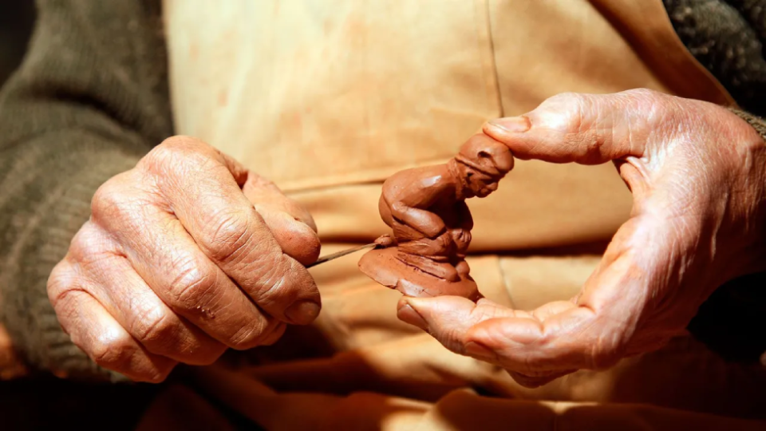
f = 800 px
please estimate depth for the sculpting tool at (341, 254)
Approx. 12.6 inches.
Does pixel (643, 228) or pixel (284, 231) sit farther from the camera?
Pixel (284, 231).
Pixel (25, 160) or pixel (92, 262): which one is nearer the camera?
Pixel (92, 262).
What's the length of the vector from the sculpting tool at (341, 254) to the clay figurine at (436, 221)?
Approx. 1.7 inches.
